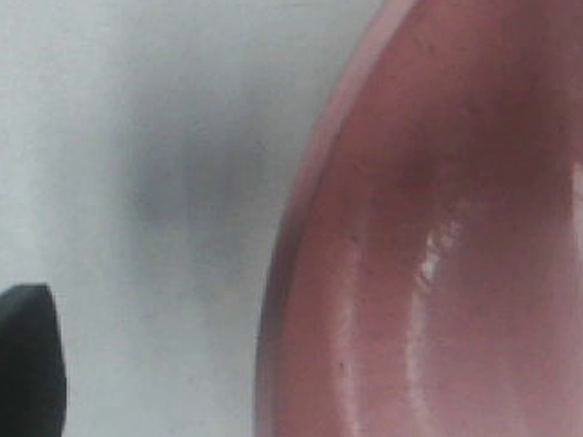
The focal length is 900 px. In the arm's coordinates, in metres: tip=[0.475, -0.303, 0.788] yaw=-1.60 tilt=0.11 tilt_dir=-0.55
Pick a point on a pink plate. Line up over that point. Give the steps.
Pink plate: pixel (535, 243)
Going straight down, the gripper lands at: (344, 252)
Gap right in the image: about 0.031 m
Gap up in the image: about 0.002 m
Image right, in the arm's axes = (cos(yaw), sin(yaw)) = (cos(-1.60), sin(-1.60)) = (-0.029, -1.000)
Image up, in the arm's axes = (-sin(yaw), cos(yaw)) = (1.000, -0.029)
Move = gap right * image right + gap up * image up = 0.031 * (-0.029, -1.000) + 0.002 * (1.000, -0.029) = (0.001, -0.031) m
Goal = tip + move = (0.475, -0.303) + (0.001, -0.031) = (0.476, -0.334) m
Distance to move = sqrt(0.001^2 + (-0.031)^2) = 0.031 m
Already lined up (within 0.02 m)? 0.031 >= 0.02, so no
